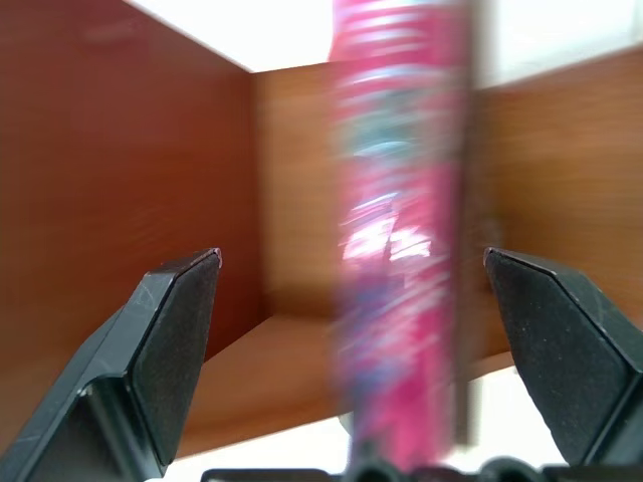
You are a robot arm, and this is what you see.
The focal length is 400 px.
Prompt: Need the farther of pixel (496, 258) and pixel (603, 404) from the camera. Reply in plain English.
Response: Pixel (496, 258) lies farther out.

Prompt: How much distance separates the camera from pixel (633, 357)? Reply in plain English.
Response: Roughly 6.1 cm from the viewpoint.

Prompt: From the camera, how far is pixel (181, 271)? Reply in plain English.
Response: Depth: 8.2 cm.

